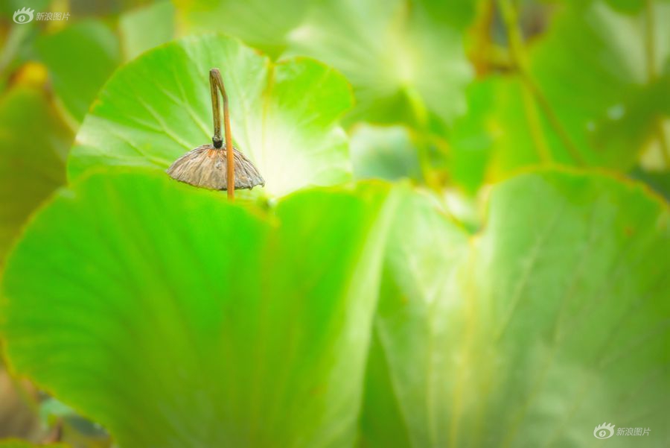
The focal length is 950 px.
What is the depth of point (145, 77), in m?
0.97
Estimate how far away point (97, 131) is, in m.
0.97
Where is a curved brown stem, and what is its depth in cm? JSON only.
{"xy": [217, 127], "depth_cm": 93.3}
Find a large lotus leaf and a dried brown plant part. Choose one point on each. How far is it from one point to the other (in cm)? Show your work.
Large lotus leaf: pixel (182, 113), depth ≈ 99.9 cm
Dried brown plant part: pixel (217, 153), depth ≈ 94.3 cm
Offset in the image plane ≈ 6.4 cm
Depth offset = 99.9 - 94.3 = 5.6 cm
Total distance = √(offset in the image plane² + depth offset²) = √(6.4² + 5.6²) = 8.5 cm
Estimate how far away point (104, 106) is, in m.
0.97
